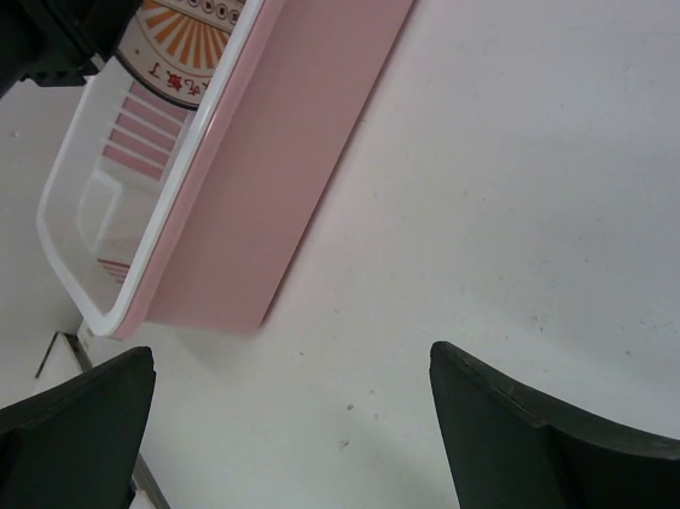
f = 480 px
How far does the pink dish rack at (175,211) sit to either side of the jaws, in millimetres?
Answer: Left by 83 millimeters.
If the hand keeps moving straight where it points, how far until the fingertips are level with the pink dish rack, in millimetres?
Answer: 169 millimeters.
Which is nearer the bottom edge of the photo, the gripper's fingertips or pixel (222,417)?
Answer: Pixel (222,417).
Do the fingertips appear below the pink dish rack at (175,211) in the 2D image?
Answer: Yes.
